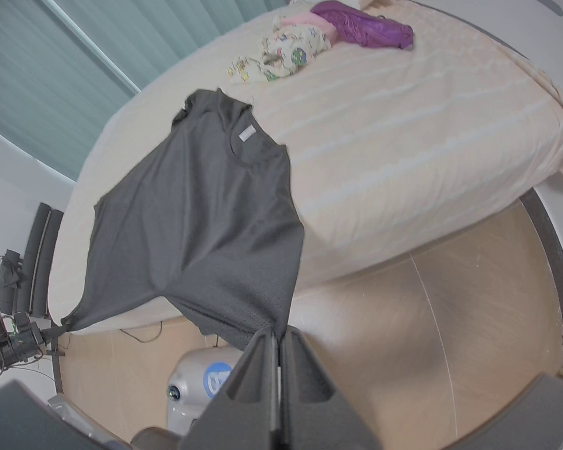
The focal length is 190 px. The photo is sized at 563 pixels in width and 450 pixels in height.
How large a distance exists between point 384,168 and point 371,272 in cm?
43.2

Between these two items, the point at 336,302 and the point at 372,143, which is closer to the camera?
the point at 372,143

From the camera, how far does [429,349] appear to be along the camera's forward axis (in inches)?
16.34

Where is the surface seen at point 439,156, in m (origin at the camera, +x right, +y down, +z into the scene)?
(0.215, -0.094, 0.208)

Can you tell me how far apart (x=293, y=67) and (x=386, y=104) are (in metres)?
0.23

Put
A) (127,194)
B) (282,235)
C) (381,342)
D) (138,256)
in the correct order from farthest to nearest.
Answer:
(381,342), (127,194), (138,256), (282,235)

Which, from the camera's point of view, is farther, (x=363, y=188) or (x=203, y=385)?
(x=203, y=385)

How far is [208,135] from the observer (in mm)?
372

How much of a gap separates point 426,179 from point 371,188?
0.258 feet

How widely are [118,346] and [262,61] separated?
1498 millimetres

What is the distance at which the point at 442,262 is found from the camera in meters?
0.50

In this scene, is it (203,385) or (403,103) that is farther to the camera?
(203,385)

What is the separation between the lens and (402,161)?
22.3 centimetres

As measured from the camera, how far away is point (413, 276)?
1.697 ft

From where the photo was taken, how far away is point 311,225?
24.4 cm

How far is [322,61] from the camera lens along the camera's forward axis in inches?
14.57

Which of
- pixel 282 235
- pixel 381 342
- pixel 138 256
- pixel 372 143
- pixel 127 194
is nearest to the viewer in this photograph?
pixel 282 235

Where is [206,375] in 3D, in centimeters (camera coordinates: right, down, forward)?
(-17.1, 35.1, 35.2)

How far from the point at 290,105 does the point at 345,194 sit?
8.81 inches

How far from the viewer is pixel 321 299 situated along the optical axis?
583mm

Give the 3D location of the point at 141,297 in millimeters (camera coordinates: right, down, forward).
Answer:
(-252, 130, 278)

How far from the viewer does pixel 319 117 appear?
0.972 ft

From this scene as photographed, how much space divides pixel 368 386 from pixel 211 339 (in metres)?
0.59
